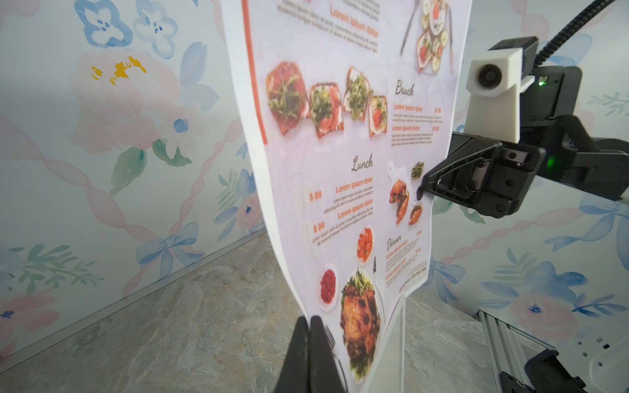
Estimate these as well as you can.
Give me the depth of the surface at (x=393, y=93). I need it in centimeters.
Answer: Estimated at 14.0 cm.
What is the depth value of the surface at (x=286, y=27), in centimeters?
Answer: Estimated at 7.7 cm.
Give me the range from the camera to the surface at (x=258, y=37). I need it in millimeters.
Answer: Somewhere near 71 mm.
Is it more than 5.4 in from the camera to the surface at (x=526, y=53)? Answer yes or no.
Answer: Yes
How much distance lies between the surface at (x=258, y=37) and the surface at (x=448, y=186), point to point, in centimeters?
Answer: It comes to 24.3 cm.
